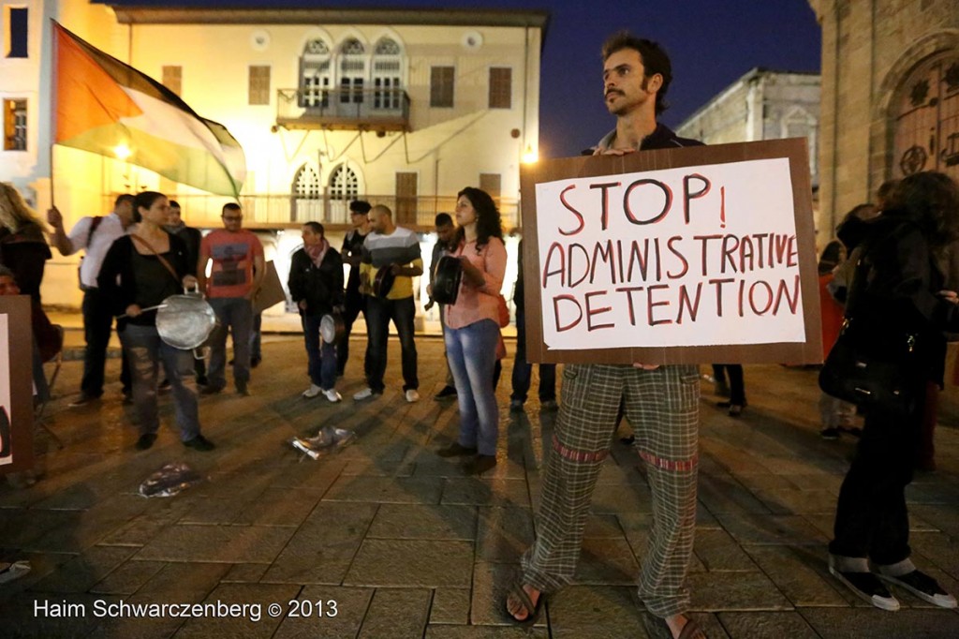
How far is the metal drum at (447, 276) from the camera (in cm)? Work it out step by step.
Edge pixels: (451, 254), (440, 305)
Physical size ≈ 33.7 cm
Size in the image = sqrt((451 - 440)^2 + (305 - 254)^2) = 52 px
Focal length ≈ 590 px
Depth = focal length * physical size / size in the image = 590 * 33.7 / 52 = 382.4 cm
